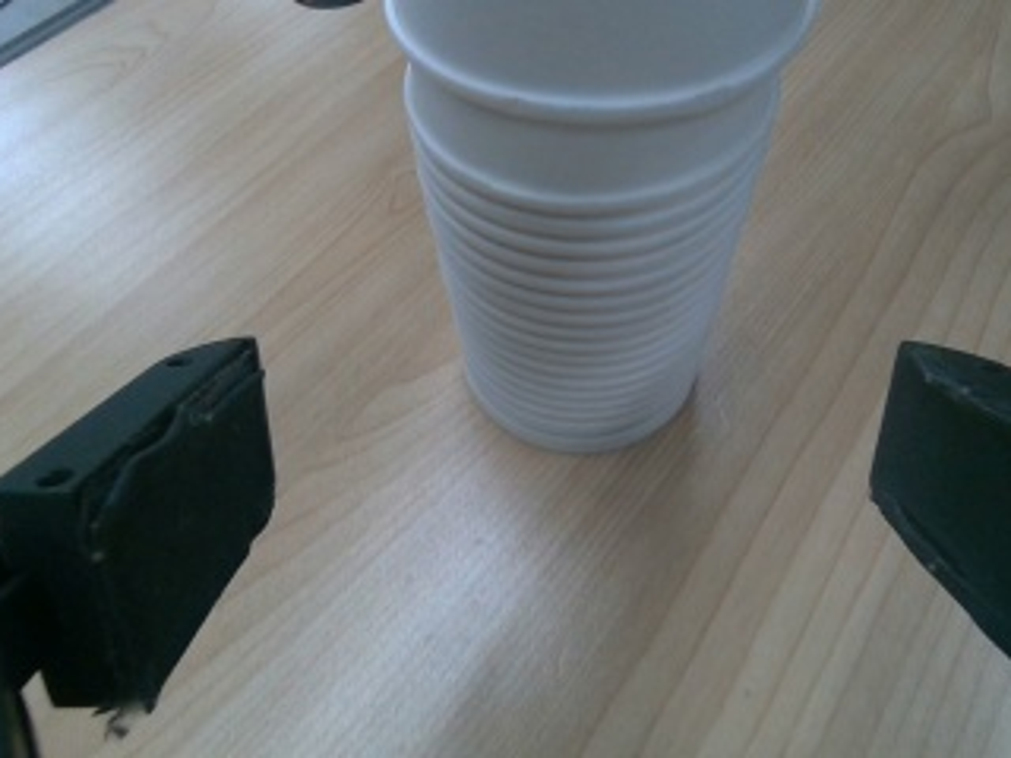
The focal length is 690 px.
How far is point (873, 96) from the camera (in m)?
0.27
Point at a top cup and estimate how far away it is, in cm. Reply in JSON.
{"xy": [551, 58], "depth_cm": 9.8}
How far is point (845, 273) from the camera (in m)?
0.23
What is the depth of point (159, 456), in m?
0.07
